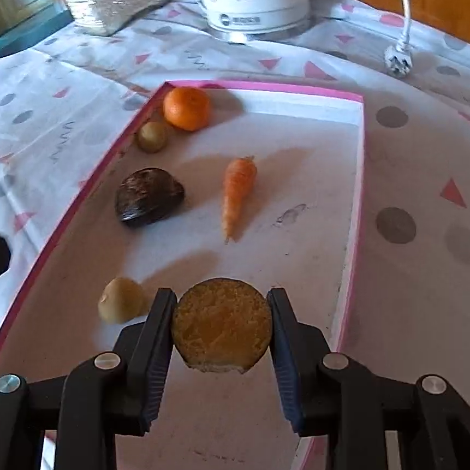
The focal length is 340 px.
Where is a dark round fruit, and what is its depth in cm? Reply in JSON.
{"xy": [147, 195], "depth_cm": 22.0}
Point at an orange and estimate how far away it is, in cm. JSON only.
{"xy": [186, 106], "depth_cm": 27.0}
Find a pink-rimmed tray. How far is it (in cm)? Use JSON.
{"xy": [220, 453], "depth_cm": 13.9}
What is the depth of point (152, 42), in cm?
43.8
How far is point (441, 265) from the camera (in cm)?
18.4
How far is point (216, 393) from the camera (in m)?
0.160
